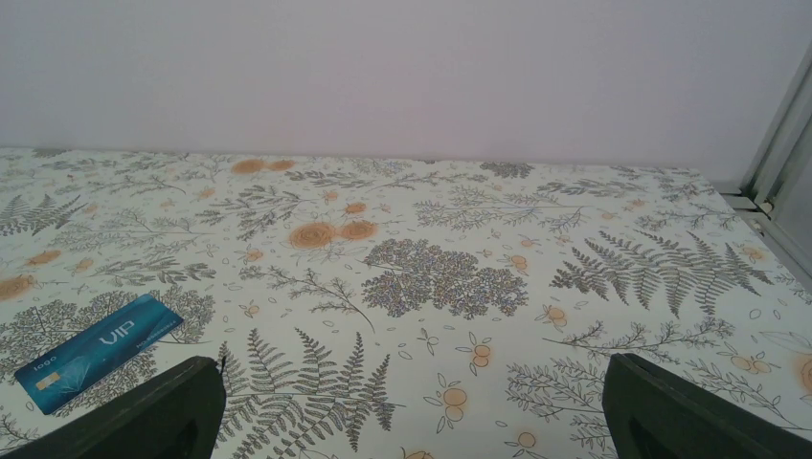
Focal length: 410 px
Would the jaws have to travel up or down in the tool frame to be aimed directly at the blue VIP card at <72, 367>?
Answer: down
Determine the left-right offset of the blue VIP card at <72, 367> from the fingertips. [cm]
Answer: left: 21.8
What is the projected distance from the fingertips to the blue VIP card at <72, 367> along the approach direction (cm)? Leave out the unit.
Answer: 11.9
